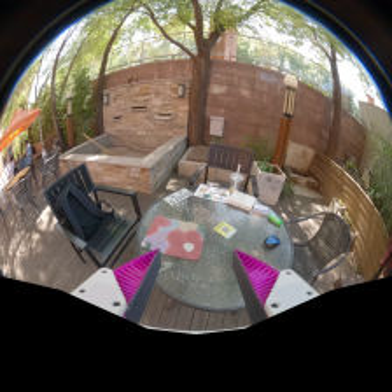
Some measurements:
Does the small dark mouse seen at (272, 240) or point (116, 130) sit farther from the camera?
Point (116, 130)

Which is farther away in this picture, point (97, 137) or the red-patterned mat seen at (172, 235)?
Point (97, 137)

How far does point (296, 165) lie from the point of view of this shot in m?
3.17 m

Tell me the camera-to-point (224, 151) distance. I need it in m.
1.52 m

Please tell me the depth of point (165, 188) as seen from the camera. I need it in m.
2.30 m

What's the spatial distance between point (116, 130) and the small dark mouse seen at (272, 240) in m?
4.37 m

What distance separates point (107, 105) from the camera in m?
3.13 m

